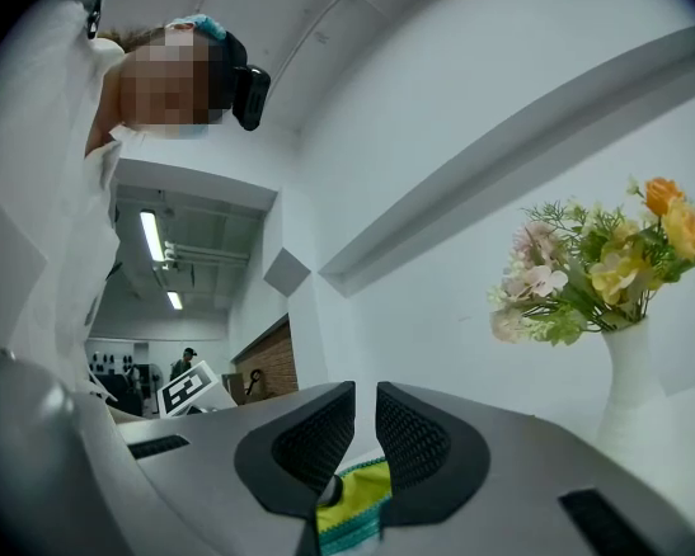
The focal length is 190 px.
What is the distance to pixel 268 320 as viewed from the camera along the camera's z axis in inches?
65.85

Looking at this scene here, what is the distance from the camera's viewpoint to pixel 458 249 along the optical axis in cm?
57.3

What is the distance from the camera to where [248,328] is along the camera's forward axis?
2.345m

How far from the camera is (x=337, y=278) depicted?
102.6 cm

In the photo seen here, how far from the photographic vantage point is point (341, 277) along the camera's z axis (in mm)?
1042

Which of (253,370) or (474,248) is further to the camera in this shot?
(253,370)

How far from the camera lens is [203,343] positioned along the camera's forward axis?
3.733m

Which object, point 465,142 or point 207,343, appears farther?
point 207,343

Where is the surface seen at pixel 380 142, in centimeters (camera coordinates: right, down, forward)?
(12.6, -56.7, 70.4)

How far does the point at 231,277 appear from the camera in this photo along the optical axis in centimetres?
330.3

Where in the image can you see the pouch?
(352, 517)

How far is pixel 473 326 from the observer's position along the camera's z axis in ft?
1.671

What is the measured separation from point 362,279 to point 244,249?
2.587 meters

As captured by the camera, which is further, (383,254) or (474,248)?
(383,254)

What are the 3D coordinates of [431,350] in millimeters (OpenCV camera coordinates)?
(295, 260, 612)

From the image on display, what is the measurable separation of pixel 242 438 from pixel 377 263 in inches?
32.97

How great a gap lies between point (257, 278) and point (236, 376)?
3.941 ft

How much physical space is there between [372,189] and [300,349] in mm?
874
